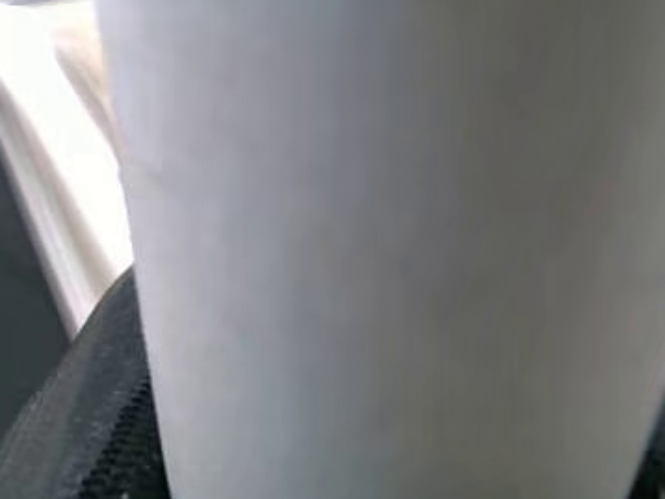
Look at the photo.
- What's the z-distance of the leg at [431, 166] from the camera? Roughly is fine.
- 5 centimetres
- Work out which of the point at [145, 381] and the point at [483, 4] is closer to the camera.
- The point at [483, 4]
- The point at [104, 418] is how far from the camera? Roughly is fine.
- 6 centimetres
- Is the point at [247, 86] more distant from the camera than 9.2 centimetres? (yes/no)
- No
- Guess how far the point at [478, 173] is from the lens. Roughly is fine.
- 5 centimetres
